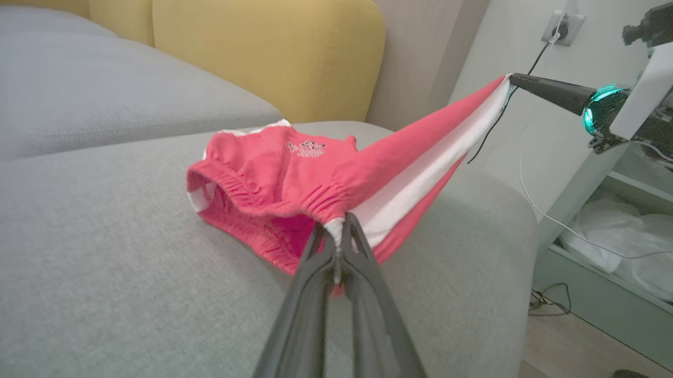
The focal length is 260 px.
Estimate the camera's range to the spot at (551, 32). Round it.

79 centimetres.

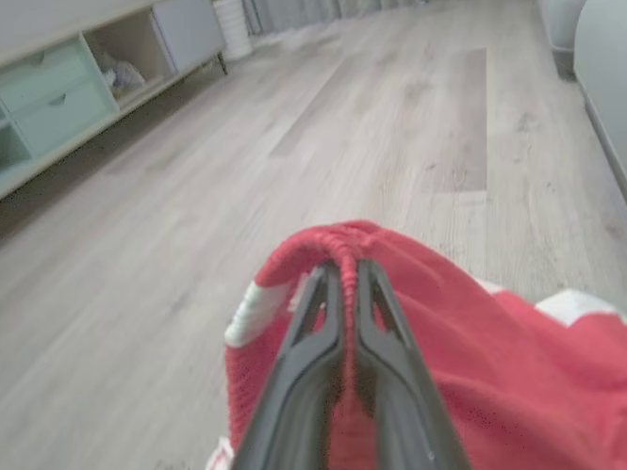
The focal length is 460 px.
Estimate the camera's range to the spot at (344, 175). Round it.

137 centimetres.

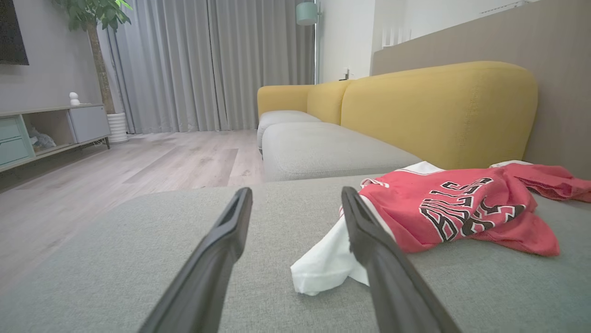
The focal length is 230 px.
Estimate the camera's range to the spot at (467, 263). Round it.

26 centimetres.

